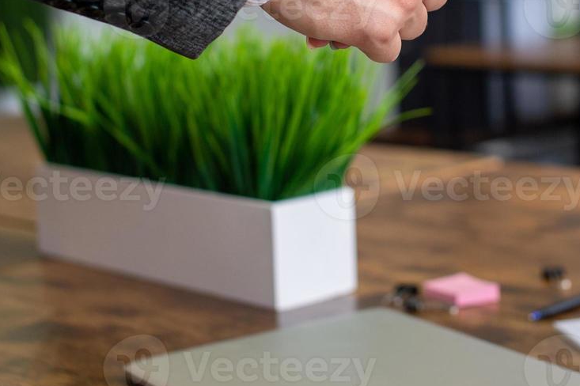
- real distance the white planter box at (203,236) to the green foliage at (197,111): 10 cm
